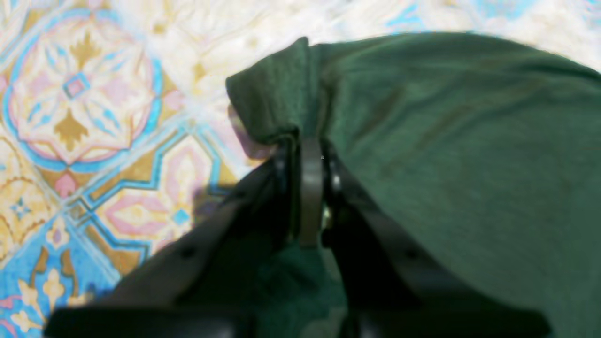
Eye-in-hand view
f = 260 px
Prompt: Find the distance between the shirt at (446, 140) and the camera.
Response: As far as I can tell, the shirt at (446, 140) is 15.7 cm from the camera.

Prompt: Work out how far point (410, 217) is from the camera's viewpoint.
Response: The distance from the camera to point (410, 217) is 15.3 cm.

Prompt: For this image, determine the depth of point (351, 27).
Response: Point (351, 27) is at a depth of 15.6 cm.

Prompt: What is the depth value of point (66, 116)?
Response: Relative to the camera, point (66, 116) sits at a depth of 13.5 cm.

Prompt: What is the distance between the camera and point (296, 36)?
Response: Point (296, 36) is at a depth of 15.2 cm.

